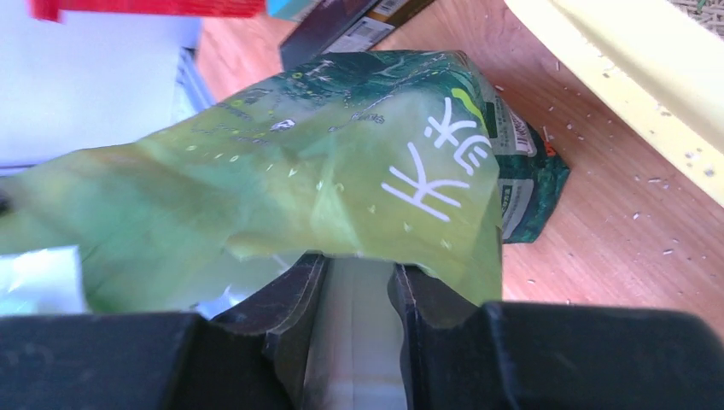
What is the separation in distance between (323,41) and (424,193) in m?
0.247

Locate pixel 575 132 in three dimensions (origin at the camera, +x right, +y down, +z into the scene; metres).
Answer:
(0.140, -0.045, 0.234)

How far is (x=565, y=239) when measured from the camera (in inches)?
9.77

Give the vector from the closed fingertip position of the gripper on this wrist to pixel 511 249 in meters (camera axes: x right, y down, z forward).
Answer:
(0.123, 0.018, 0.130)

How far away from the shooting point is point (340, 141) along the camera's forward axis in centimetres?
14.7

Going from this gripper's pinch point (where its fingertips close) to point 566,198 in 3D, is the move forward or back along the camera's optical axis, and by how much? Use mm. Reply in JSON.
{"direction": "forward", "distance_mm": 94}

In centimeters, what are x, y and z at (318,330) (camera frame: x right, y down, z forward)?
(-1.1, 3.5, 10.0)

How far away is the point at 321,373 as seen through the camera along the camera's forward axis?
0.300ft

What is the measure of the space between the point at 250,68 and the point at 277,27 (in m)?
0.094

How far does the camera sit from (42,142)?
2.356ft

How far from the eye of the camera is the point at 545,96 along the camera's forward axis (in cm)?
24.4

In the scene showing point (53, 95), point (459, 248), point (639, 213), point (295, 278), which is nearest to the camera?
point (295, 278)

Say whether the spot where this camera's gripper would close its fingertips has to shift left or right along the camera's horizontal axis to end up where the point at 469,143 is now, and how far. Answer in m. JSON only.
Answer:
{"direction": "right", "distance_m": 0.053}

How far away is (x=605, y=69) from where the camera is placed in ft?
0.482

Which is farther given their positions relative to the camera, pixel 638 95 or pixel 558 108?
pixel 558 108

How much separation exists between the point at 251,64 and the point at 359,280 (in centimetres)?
50.8

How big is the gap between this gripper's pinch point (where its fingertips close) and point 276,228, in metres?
0.032

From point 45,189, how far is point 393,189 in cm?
14.0

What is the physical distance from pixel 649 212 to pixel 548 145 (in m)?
0.069

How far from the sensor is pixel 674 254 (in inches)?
8.10

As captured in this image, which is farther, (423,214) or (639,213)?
(639,213)

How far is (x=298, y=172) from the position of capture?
14.3 cm

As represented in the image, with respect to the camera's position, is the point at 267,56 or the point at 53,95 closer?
the point at 267,56

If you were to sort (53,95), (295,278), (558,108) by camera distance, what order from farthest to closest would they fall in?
1. (53,95)
2. (558,108)
3. (295,278)

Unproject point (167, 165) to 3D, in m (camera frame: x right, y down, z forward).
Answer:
(-0.087, -0.017, 0.167)

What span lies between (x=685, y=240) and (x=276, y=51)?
0.461m

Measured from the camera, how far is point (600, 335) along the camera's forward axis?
0.107ft
